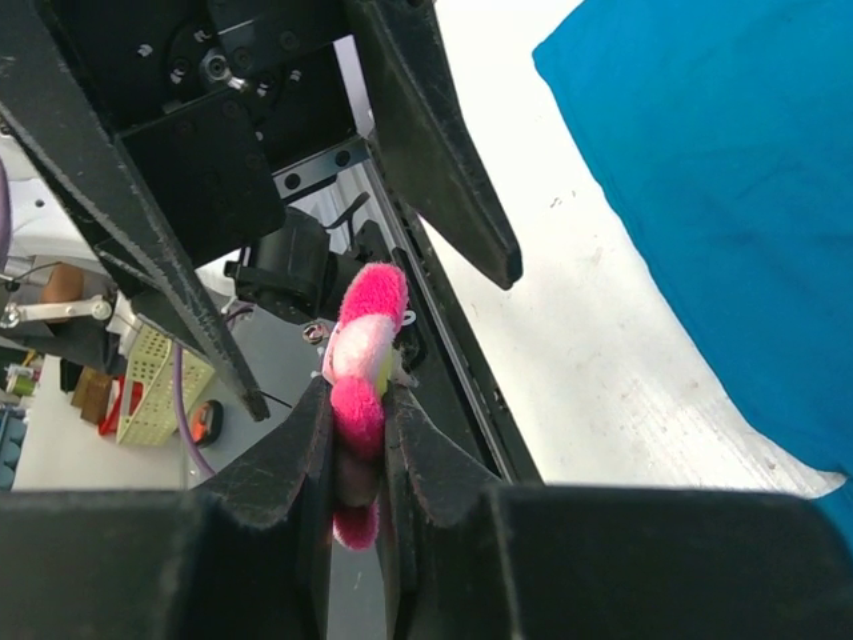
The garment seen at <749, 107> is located 28.6 cm from the end effector's fingertips.
